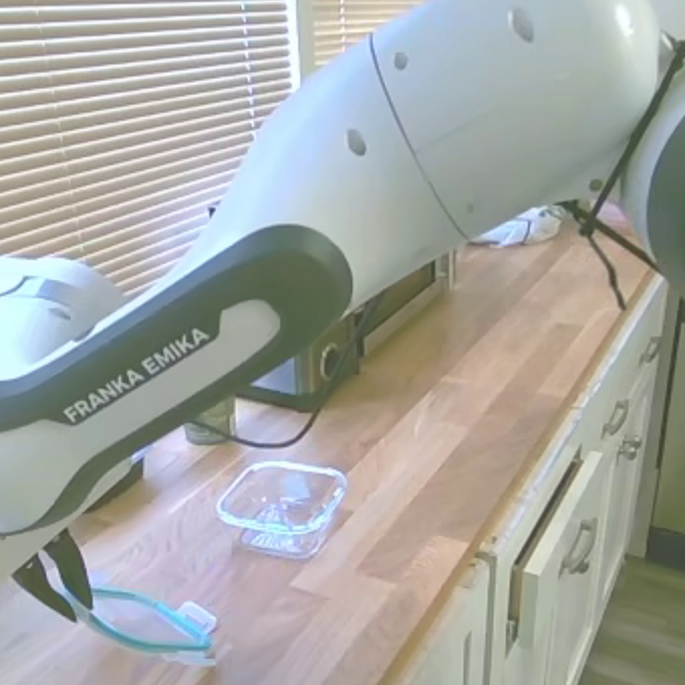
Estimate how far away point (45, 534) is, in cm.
60.9
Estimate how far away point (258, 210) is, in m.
0.352
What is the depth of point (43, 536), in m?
0.608
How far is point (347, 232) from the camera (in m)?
0.357
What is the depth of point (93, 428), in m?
0.384
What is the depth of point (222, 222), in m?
0.360
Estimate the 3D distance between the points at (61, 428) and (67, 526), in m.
0.275
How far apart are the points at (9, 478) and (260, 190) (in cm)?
18.6
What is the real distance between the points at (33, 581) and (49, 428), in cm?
28.8
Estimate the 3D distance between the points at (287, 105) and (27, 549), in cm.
39.1
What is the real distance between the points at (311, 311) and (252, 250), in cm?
3.8
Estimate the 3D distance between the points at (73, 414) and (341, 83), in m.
0.195
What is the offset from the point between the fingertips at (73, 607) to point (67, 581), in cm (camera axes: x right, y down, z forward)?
0.4, -2.9, -3.0
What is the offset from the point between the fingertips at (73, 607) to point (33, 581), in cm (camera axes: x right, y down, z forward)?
-1.4, -3.6, -6.0
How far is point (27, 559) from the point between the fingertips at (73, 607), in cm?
9.1
